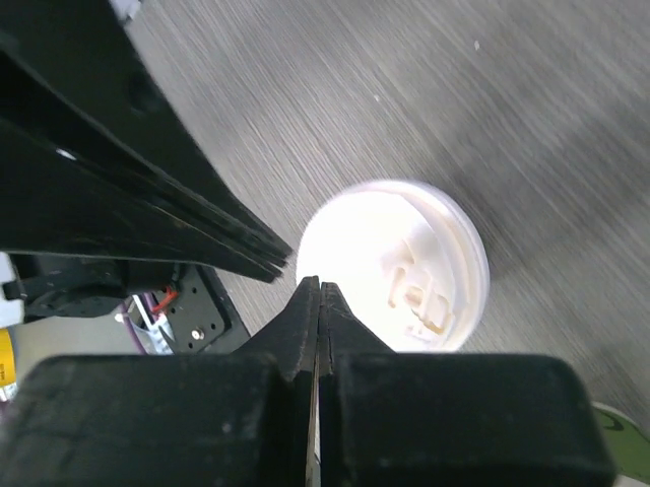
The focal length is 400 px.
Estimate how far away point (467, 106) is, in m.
0.259
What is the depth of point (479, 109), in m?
0.255
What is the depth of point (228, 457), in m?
0.030
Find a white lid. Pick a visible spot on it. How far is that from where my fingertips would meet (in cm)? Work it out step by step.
Where the fingertips would meet: at (319, 291), depth ≈ 14.9 cm
White lid: at (402, 253), depth ≈ 15.9 cm
Ahead = object depth - fingertip depth = 15.9 - 14.9 = 1.0 cm
Right of the fingertips ≈ 3.3 cm
Down from the fingertips ≈ -1.4 cm
Total distance = √(ahead² + right² + down²) = √(1.0² + 3.3² + (-1.4)²) = 3.7 cm
